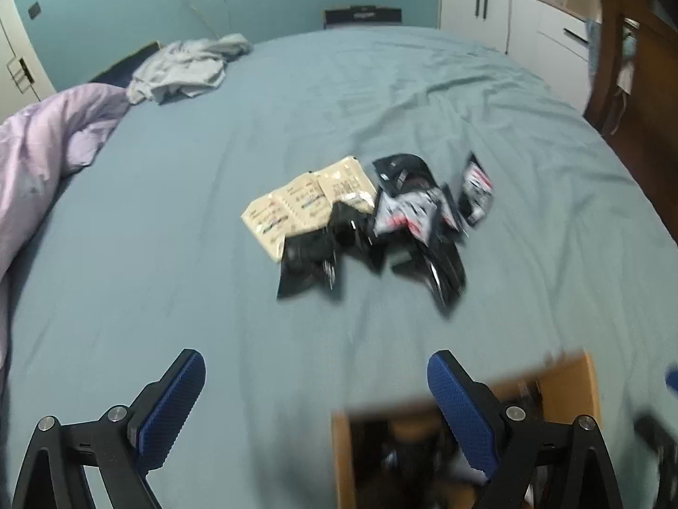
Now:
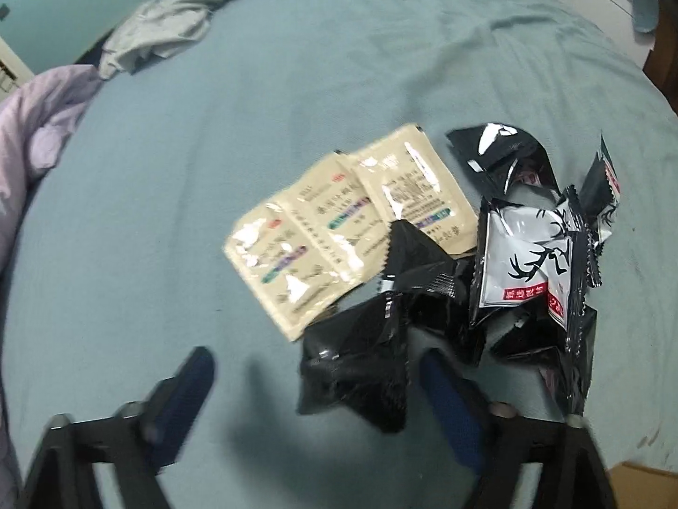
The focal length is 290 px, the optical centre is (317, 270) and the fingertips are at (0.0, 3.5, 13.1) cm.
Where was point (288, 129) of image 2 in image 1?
[282, 157]
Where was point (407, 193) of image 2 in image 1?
[344, 190]
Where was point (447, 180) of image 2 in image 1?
[366, 183]
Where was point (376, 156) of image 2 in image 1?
[329, 172]
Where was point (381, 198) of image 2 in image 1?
[330, 193]
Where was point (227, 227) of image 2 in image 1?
[244, 206]
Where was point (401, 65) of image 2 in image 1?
[355, 122]
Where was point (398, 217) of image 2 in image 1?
[337, 200]
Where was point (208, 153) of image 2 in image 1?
[230, 167]
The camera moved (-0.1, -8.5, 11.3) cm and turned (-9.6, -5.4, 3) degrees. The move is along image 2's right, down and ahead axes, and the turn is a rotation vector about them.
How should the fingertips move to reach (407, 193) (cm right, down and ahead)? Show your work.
In image 1: (344, 190)
Lens distortion: small
Without the rotation = (344, 190) rotated by (9.6, 5.4, -3) degrees = (369, 131)
Parallax in y = 131 - 193 = -62 px
Pixels from centre = 131 - 270 = -139 px
Depth = (focal length · move down - pixels from centre · move ahead) / parallax = (290 · (-8.5) - (-139) · 11.3) / (-62) = (-2465 - (-1570.7)) / (-62) = -894.3 / (-62) = 14.4 cm
Right of the camera ≈ 4.7 cm
Down from the camera ≈ -4.0 cm
Offset = (right, down, depth) - fingertips = (4.7, -4.0, 14.4) - (0.0, 3.5, 13.1) = (4.7, -7.5, 1.3) cm
Is that point where the fingertips would close? no
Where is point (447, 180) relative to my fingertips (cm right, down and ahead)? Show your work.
In image 1: (366, 183)
Lens distortion: noticeable, but triangulation still works here
Without the rotation = (366, 183) rotated by (9.6, 5.4, -3) degrees = (393, 121)
Parallax in y = 121 - 180 = -59 px
Pixels from centre = 121 - 270 = -149 px
Depth = (focal length · move down - pixels from centre · move ahead) / parallax = (290 · (-8.5) - (-149) · 11.3) / (-59) = (-2465 - (-1683.7)) / (-59) = -781.3 / (-59) = 13.2 cm
Right of the camera ≈ 6.6 cm
Down from the camera ≈ -4.6 cm
Offset = (right, down, depth) - fingertips = (6.6, -4.6, 13.2) - (0.0, 3.5, 13.1) = (6.6, -8.1, 0.1) cm
Is that point where the fingertips would close? no
